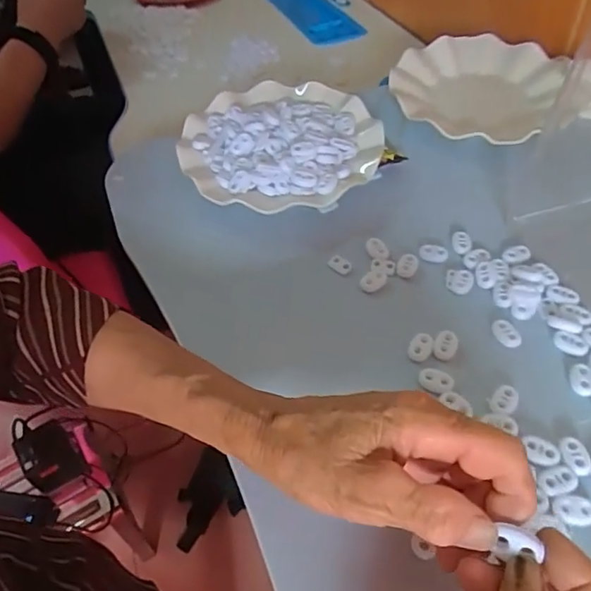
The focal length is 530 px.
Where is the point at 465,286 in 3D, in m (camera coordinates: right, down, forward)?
(0.125, -0.006, 0.391)

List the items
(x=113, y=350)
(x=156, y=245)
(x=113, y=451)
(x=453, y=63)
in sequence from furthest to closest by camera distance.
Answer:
1. (x=113, y=451)
2. (x=453, y=63)
3. (x=156, y=245)
4. (x=113, y=350)

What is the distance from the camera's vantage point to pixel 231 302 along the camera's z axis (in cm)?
51.9

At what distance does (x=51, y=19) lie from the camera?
0.93 meters

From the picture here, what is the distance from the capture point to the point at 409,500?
212mm

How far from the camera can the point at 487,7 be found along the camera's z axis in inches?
40.53

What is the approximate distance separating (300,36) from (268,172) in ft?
1.94

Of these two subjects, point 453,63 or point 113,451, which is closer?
point 453,63

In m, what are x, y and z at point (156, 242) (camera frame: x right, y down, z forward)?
(-0.128, -0.048, 0.489)

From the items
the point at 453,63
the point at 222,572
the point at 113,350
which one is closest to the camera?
the point at 113,350

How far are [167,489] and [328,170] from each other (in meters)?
0.82

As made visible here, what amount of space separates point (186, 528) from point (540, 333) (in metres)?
0.83

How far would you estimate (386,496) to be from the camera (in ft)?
0.70

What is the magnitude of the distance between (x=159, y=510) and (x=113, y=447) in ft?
0.49

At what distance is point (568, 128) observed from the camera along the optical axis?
19.15 inches

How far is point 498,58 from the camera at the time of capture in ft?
1.90

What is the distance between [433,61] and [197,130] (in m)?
0.28

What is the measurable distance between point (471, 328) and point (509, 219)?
10.8 centimetres

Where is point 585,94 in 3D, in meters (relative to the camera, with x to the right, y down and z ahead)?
(0.274, -0.190, 0.501)

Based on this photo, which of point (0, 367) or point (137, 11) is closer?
point (0, 367)

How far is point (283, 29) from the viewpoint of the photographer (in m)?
0.99

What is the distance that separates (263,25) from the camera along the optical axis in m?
1.04

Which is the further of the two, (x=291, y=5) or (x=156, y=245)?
(x=291, y=5)
